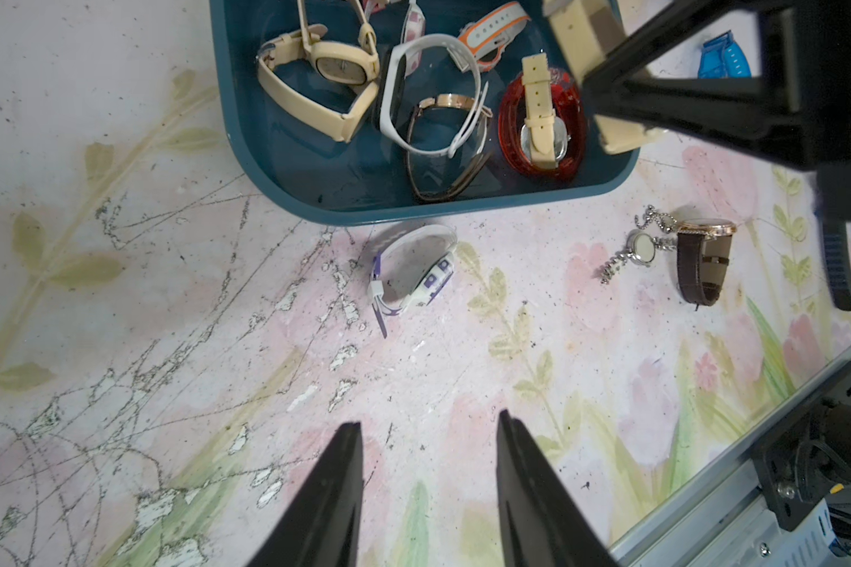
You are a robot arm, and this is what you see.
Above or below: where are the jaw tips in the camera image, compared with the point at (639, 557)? above
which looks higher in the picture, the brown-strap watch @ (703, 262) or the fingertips the brown-strap watch @ (703, 262)
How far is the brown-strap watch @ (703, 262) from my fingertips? 348mm
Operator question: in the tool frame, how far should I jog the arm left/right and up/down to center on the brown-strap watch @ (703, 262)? right 245mm and down 92mm
